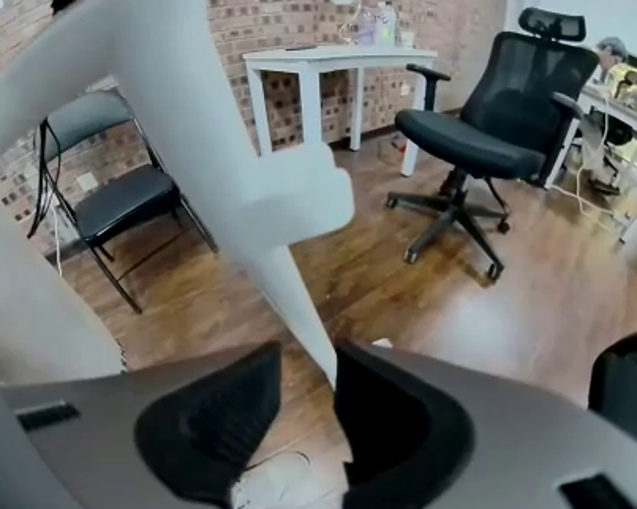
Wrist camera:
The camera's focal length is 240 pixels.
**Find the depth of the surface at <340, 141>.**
Approximately 170.7 cm.

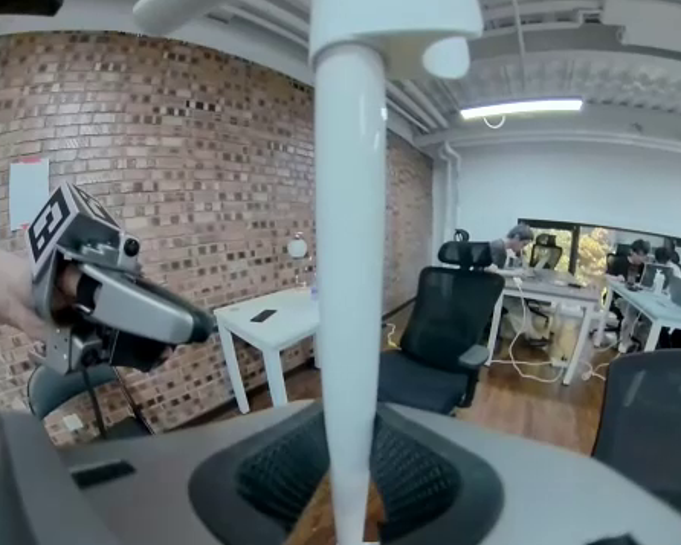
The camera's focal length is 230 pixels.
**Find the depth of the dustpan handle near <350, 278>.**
Approximately 6.3 cm.

